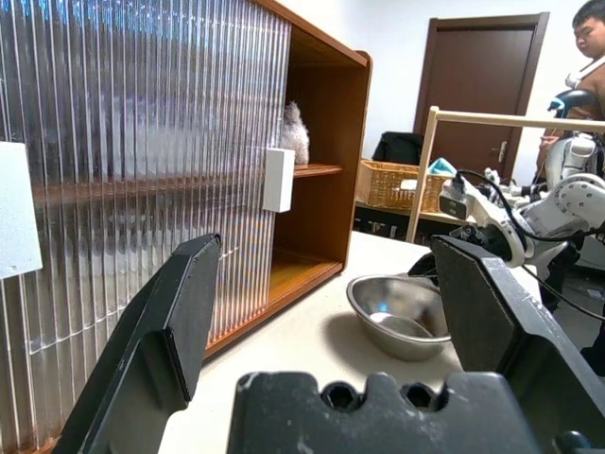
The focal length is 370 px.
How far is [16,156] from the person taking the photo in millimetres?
172

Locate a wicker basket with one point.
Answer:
(392, 183)

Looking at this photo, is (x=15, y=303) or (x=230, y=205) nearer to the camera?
(x=15, y=303)

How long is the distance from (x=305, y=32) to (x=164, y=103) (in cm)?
20.1

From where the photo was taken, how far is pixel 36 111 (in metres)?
0.187

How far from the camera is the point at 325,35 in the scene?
40.5 centimetres

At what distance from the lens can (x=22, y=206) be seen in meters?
0.176

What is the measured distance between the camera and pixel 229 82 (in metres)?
0.303

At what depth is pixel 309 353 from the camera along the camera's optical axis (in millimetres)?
349

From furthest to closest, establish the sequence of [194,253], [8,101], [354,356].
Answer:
[354,356] > [8,101] > [194,253]

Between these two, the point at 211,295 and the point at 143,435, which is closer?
the point at 143,435

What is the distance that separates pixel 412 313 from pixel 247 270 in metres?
0.204

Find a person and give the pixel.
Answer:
(592, 39)

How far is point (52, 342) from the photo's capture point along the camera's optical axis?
214 mm

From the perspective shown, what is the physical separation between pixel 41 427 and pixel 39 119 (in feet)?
0.584

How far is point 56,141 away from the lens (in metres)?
0.197

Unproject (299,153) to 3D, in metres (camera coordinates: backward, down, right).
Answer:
(-0.490, -0.102, -0.005)

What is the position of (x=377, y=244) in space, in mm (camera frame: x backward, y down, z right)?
(-780, 29, 156)

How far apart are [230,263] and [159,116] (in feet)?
0.480
